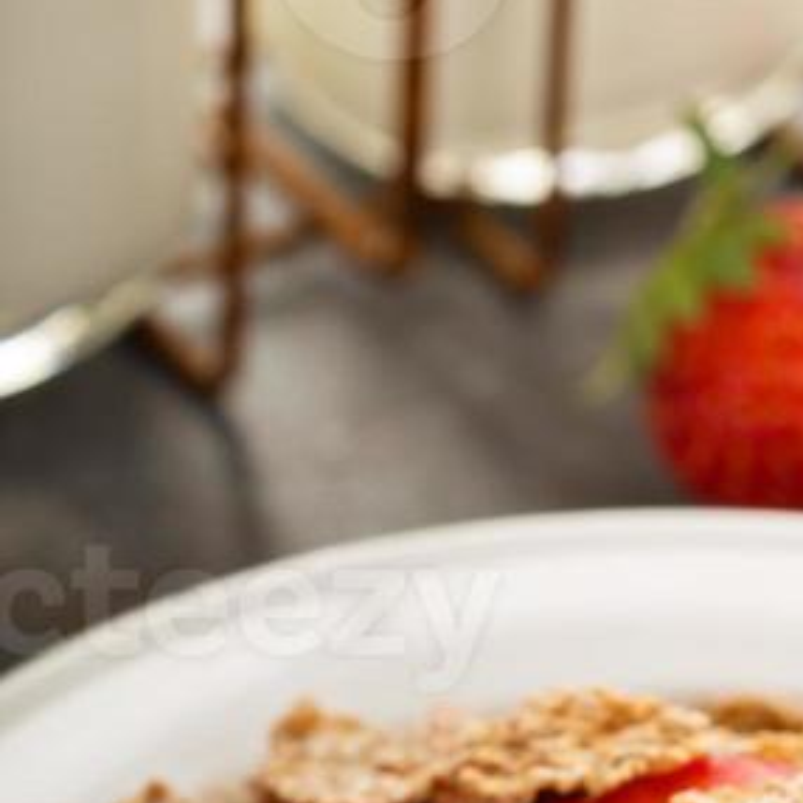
| the strawberry stem at (697, 259) z-depth (cm) | 72.4 |
| the strawberry stem at (697, 259) span (cm) | 4.0 |
